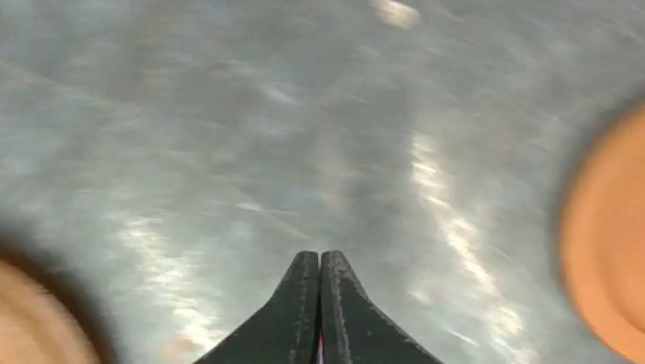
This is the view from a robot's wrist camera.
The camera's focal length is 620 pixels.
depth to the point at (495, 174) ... 18.4 centimetres.
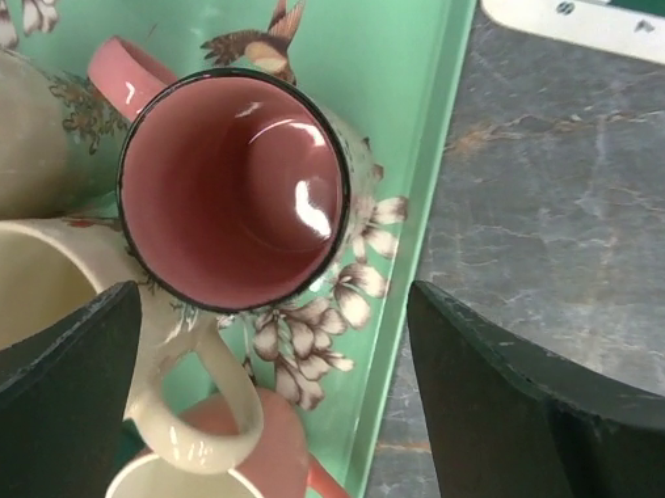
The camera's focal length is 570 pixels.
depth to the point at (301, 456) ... 28.7 centimetres.
